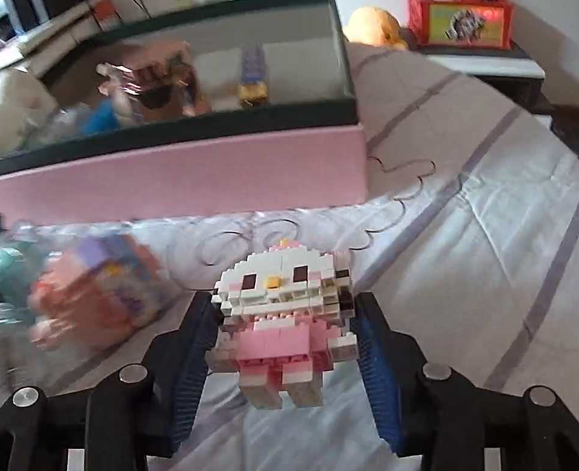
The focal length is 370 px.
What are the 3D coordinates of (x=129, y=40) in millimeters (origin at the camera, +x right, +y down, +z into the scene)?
(-168, -201, 327)

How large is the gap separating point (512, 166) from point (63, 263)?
21.9 centimetres

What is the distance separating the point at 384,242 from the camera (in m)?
0.160

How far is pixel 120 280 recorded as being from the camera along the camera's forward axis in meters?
0.127

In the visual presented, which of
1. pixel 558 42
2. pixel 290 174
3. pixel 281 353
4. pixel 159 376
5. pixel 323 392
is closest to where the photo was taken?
pixel 159 376

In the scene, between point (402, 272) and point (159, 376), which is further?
point (402, 272)

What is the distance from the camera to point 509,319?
0.124 m

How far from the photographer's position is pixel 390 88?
245mm

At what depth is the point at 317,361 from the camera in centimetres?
10.4

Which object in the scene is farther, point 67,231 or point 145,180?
point 67,231

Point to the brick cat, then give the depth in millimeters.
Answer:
(284, 311), 112 millimeters

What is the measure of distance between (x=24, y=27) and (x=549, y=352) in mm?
1396

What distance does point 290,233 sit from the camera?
0.174 m

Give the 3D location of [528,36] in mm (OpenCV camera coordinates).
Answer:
(913, -731, 1048)

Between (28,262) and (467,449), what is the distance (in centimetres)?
16.5

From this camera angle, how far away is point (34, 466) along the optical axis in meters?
0.047

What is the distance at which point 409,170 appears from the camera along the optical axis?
18.7cm

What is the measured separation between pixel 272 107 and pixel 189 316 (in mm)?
89
